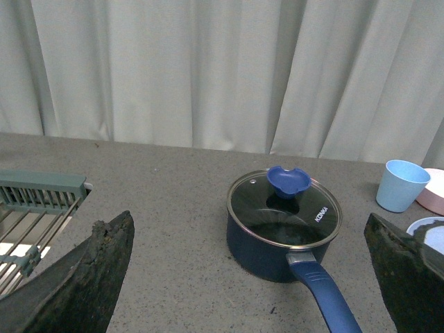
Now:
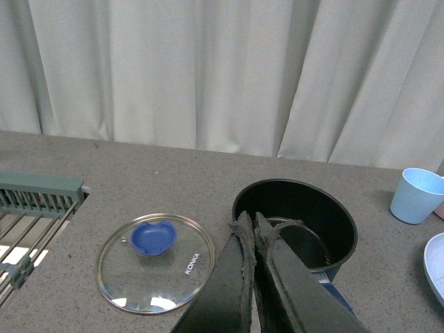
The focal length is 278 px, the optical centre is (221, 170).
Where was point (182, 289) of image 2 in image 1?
[180, 273]
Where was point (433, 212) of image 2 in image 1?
[416, 200]
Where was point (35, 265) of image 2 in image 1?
[42, 256]
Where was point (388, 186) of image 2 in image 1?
[374, 179]
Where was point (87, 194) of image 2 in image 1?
[89, 190]
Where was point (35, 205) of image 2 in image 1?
[40, 202]
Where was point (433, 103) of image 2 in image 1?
[414, 100]
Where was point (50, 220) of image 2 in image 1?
[53, 216]
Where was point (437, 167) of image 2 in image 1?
[421, 162]
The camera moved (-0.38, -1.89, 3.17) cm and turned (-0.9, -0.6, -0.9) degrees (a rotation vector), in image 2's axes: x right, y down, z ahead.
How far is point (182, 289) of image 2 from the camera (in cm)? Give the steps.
Same point in image 1: (180, 273)
Lens distortion: small
Without the rotation = (180, 273) rotated by (0.9, 0.6, 0.9) degrees = (182, 267)
Parallax in y = 267 - 289 = -22 px
Pixels from centre = 267 - 170 = 97 px
Depth = (focal length * move down - pixels from centre * move ahead) / parallax = (278 * (-1.89) - 97 * 3.17) / (-22) = (-525.42 - 307.49) / (-22) = -832.91 / (-22) = 37.9 cm
